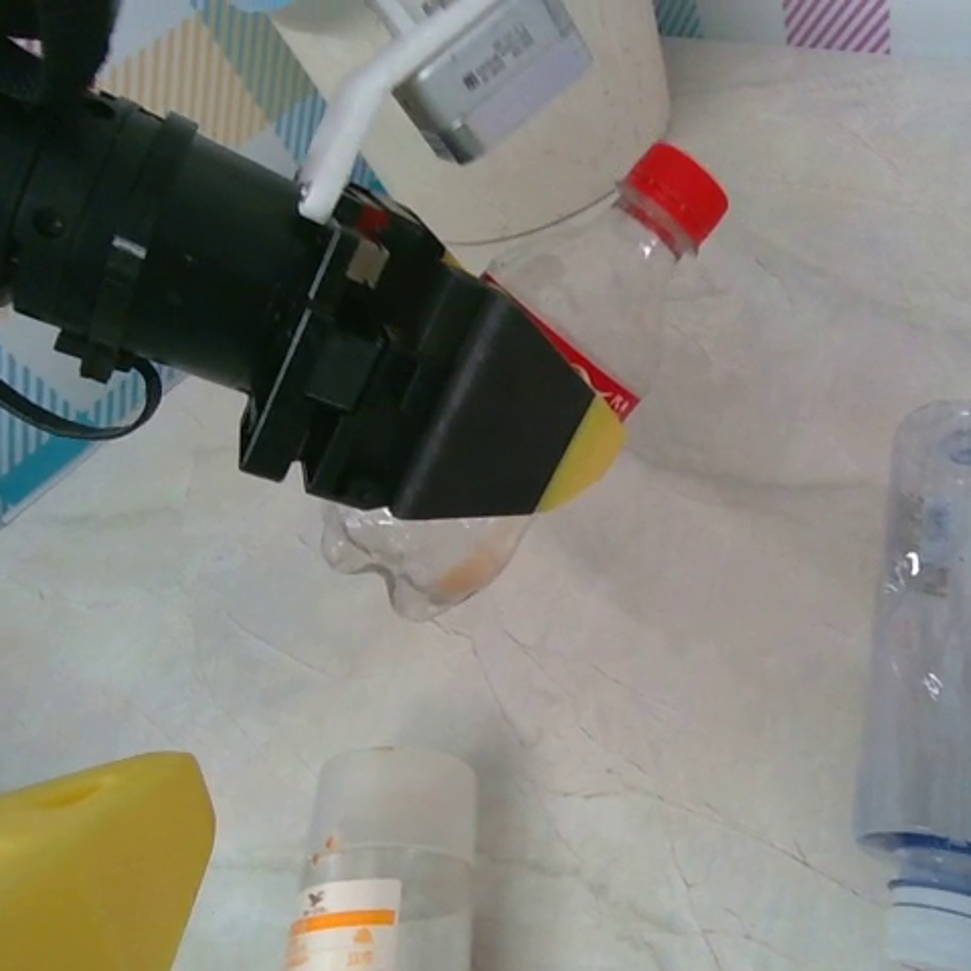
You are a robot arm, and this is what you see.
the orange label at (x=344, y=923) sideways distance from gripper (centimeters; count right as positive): -7.5
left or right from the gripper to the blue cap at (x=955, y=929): right
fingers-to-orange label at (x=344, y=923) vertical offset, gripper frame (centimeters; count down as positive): 14.9
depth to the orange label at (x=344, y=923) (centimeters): 23.6
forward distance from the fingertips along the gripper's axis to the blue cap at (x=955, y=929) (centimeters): 6.1
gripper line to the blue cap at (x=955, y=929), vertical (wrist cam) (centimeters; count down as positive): 11.4
